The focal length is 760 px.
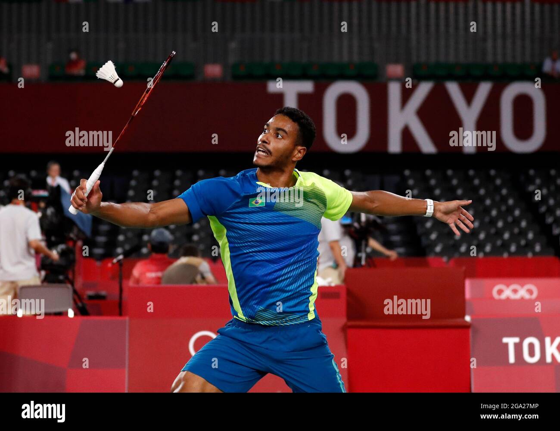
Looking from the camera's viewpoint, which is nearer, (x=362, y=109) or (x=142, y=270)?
(x=142, y=270)

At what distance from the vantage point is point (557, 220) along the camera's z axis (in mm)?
13367

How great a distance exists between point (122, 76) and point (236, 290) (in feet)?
37.3

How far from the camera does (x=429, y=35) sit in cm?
1491

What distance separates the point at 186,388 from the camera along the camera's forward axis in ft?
9.79

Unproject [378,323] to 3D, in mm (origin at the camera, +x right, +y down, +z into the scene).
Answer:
(686, 758, 5293)

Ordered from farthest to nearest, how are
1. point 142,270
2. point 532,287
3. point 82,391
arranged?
point 532,287, point 142,270, point 82,391

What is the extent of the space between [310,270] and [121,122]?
33.3 ft

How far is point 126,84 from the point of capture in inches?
514

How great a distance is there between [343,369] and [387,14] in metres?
11.5

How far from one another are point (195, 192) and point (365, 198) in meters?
0.84

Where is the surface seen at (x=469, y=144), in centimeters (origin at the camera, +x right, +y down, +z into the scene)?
(328, -123, 1307)

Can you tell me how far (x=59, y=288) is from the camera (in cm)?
624

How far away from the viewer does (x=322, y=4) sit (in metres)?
15.2

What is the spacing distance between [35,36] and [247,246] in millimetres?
12608

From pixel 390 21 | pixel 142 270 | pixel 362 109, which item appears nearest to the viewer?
pixel 142 270

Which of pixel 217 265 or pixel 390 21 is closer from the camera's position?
pixel 217 265

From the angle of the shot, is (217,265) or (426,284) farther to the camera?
(217,265)

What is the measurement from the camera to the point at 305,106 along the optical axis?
13.1 metres

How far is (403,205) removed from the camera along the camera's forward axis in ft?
11.7

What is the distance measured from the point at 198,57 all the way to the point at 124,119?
2302 millimetres

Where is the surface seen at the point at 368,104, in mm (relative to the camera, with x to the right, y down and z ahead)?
(1530, -1926, 13133)

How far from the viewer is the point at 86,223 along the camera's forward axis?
8.41 meters
